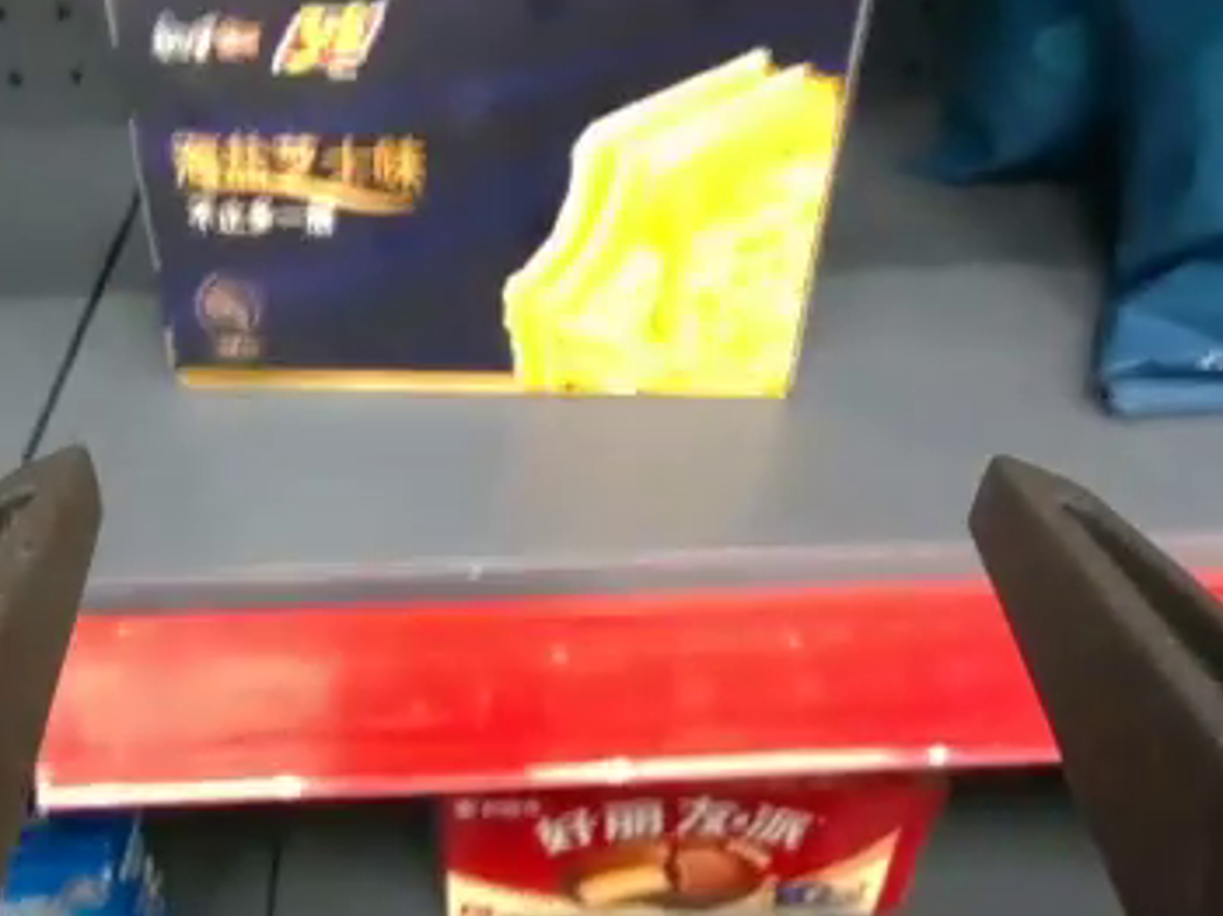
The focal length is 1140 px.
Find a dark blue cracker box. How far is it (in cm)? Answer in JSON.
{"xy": [494, 120], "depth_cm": 27.0}
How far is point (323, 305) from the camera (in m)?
0.30
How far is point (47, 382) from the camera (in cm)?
31.9
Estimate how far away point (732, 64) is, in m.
0.26
